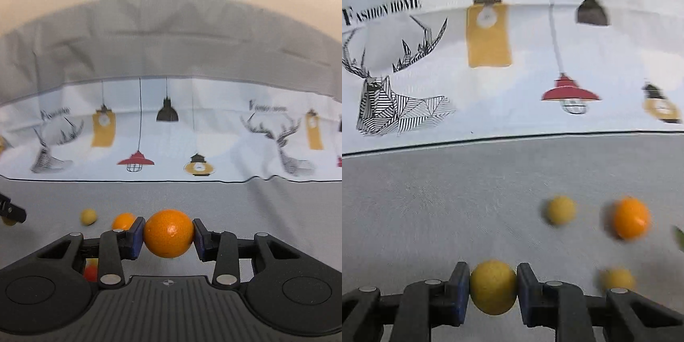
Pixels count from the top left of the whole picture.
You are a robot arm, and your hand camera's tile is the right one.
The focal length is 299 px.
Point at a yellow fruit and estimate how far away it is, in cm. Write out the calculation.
Location: (493, 287)
Edge pixels: (493, 259), (493, 316)
Apparent size = 316 - 259 = 57 px
Actual size: about 2.6 cm
Distance from the camera = focal length * actual size / apparent size = 299 * 2.6 / 57 = 13.6 cm
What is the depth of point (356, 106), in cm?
35.1
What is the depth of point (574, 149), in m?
0.327
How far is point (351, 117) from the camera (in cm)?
34.4
